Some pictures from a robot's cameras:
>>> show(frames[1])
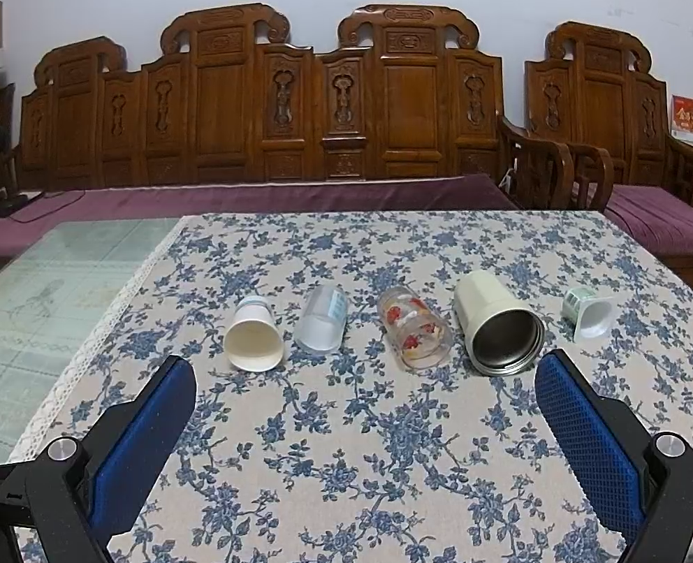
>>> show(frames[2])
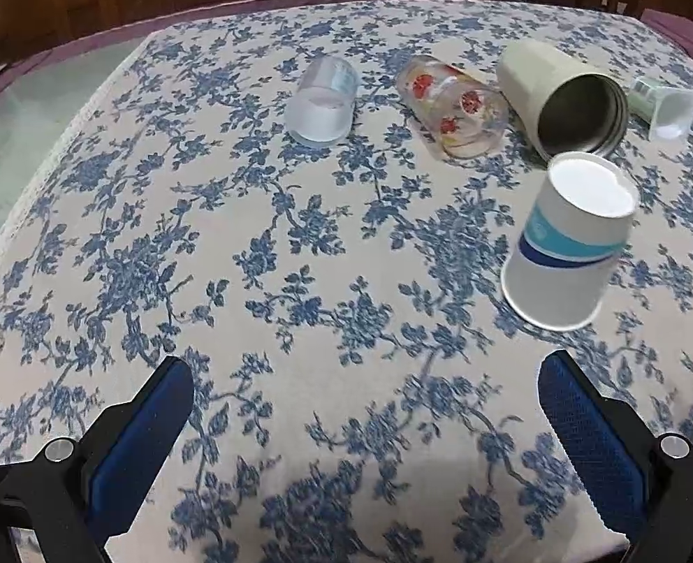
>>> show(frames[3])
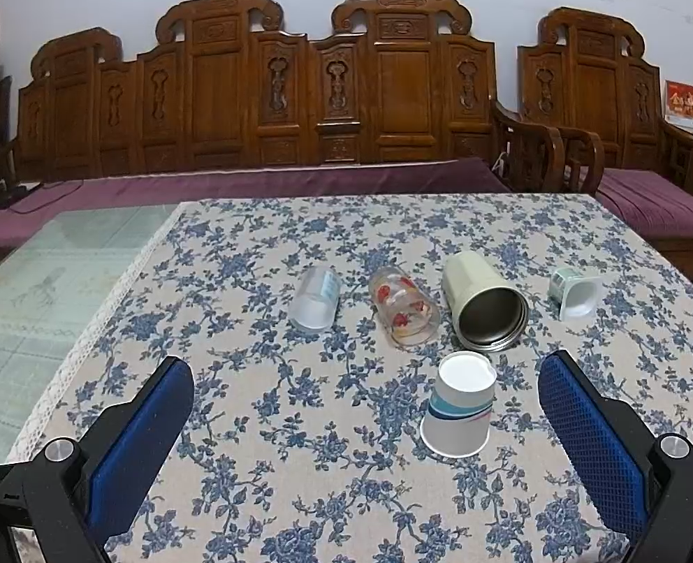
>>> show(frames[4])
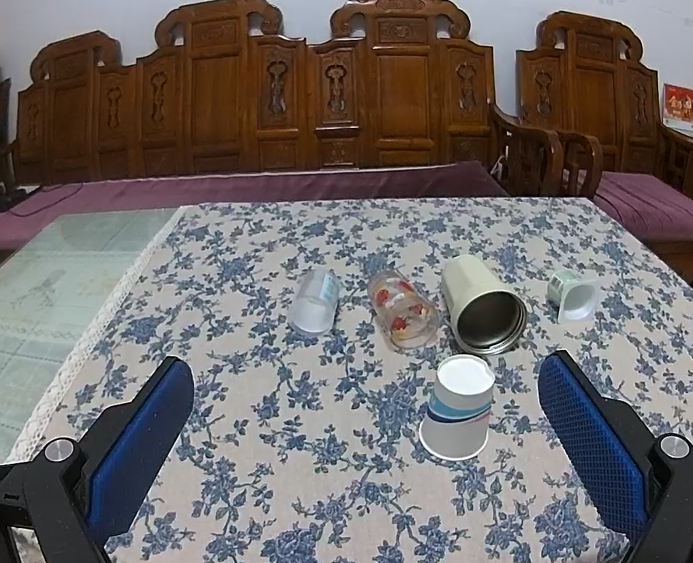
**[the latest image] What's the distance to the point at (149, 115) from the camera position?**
59.0 inches

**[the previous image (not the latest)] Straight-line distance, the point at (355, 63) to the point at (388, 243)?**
39.1 inches

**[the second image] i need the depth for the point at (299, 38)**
21.4 inches

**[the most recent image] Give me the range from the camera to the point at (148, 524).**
12.4 inches

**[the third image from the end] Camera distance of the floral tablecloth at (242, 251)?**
11.6 inches

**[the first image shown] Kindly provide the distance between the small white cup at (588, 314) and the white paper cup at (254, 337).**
16.8 inches

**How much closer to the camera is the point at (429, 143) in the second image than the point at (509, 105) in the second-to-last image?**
46.2 inches

